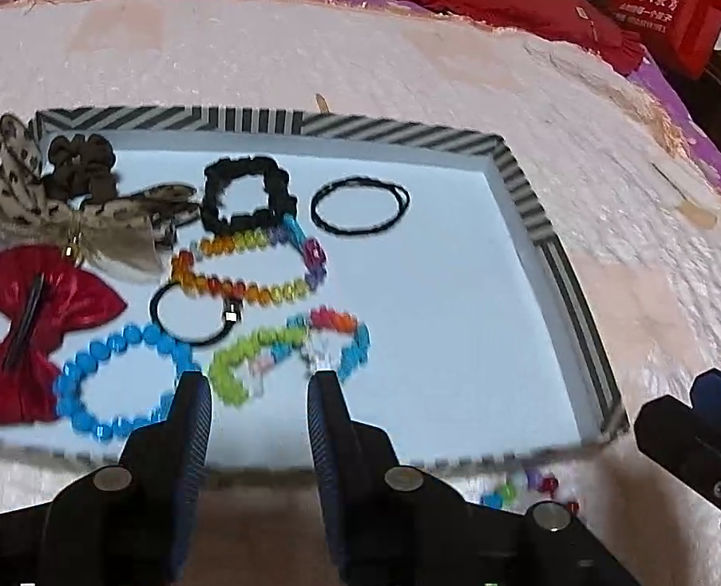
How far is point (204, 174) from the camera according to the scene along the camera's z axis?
0.877 ft

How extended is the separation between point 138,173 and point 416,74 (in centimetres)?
29.7

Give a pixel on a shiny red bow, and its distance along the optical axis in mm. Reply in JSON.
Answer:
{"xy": [30, 340], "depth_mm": 188}

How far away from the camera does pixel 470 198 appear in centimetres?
33.7

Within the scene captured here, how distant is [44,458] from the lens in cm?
15.1

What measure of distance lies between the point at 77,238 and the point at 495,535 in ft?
0.81

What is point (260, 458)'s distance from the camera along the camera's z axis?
0.658 ft

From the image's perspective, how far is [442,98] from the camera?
43.2cm

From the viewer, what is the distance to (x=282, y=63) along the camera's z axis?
0.42m

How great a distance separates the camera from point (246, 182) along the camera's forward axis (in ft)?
0.98

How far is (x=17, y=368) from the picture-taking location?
0.579 ft

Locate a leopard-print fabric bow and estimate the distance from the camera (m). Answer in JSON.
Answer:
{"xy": [78, 212], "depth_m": 0.232}

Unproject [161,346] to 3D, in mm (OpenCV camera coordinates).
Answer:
(-93, 27, 218)

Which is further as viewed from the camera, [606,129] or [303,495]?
[606,129]

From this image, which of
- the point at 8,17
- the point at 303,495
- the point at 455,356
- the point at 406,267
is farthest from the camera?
the point at 8,17

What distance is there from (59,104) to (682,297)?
0.53 m

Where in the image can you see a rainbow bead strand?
[254, 268]

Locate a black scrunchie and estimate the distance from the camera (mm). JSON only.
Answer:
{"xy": [246, 196], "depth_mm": 291}

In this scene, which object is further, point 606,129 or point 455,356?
point 606,129

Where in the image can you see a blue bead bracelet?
(122,380)

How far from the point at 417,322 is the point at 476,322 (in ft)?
0.12

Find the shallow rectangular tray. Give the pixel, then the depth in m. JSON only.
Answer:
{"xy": [525, 188], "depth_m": 0.305}

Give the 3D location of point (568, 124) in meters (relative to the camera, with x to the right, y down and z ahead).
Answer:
(0.227, -0.169, 0.464)
